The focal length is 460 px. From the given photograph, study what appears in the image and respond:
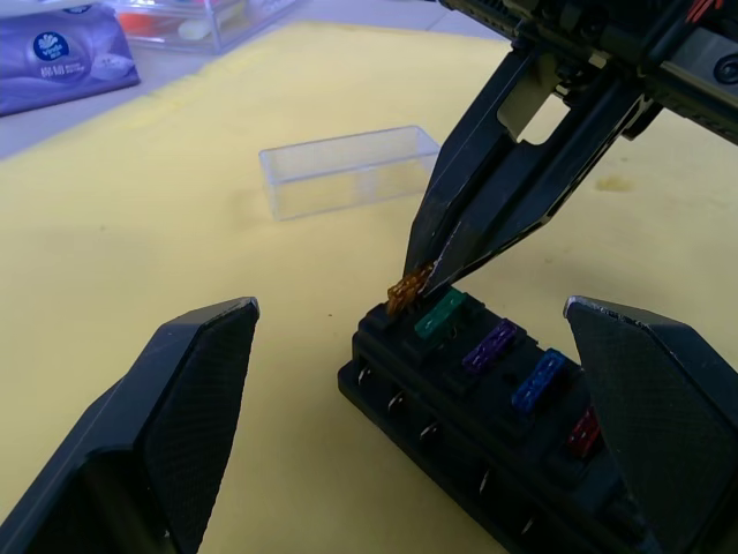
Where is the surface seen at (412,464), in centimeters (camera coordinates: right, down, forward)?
(1.3, 5.7, 13.4)

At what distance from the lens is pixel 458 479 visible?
124 millimetres

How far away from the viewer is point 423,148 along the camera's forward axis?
0.256 meters

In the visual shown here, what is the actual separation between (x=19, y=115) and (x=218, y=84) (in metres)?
0.158

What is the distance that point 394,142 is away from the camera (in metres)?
0.259

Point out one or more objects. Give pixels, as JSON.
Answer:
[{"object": "clear cover", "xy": [347, 172]}]

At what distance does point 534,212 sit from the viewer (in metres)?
0.115

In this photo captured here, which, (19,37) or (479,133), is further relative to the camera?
(19,37)

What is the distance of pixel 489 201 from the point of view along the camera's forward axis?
0.119 m

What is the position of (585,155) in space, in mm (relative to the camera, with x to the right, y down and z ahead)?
(54, -29, 111)

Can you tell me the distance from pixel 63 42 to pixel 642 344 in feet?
1.458

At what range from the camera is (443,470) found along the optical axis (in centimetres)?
12.5

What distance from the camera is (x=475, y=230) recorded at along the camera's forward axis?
0.399ft

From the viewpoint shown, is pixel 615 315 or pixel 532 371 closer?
pixel 615 315

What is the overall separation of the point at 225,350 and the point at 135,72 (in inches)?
16.01

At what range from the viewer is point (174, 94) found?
1.148 ft

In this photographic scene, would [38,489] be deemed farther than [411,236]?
No

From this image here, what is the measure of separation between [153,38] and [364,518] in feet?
1.702
